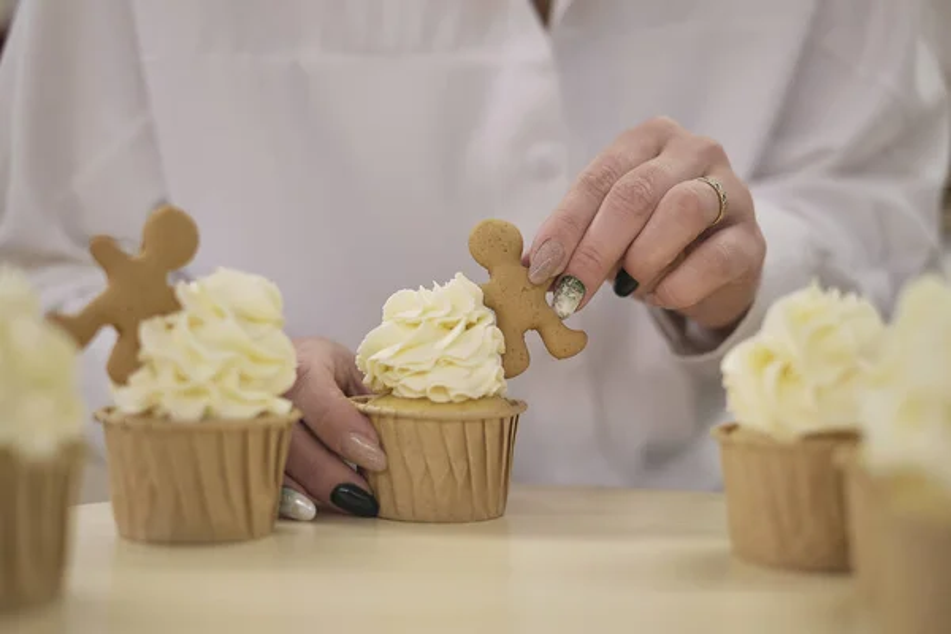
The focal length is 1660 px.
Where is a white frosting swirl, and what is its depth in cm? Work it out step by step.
Pixel: (214, 354)
Edges: (121, 411), (282, 313)
Size in the image = sqrt((282 - 121)^2 + (411 - 313)^2) = 188 px
Real size: about 6.6 cm
Distance = focal length * real size / size in the image = 1660 * 6.6 / 188 = 58.3 cm
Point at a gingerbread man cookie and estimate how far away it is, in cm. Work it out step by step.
Pixel: (135, 286)
Edges: (84, 346), (179, 210)
Size in the image = sqrt((179 - 84)^2 + (346 - 210)^2) = 166 px
Real size: about 5.8 cm
Distance = focal length * real size / size in the image = 1660 * 5.8 / 166 = 58.0 cm
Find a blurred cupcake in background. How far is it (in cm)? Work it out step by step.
Pixel: (796, 427)
Edges: (777, 566), (815, 284)
Size in the image = sqrt((815 - 777)^2 + (566 - 284)^2) = 285 px
Real size: about 9.3 cm
Distance = focal length * real size / size in the image = 1660 * 9.3 / 285 = 54.2 cm
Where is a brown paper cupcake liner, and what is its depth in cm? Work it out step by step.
Pixel: (195, 477)
Edges: (110, 479), (282, 476)
Size in the image = sqrt((282 - 110)^2 + (479 - 476)^2) = 172 px
Real size: about 6.0 cm
Distance = focal length * real size / size in the image = 1660 * 6.0 / 172 = 57.9 cm
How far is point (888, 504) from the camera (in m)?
0.458
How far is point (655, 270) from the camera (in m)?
0.706
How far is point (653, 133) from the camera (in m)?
0.754
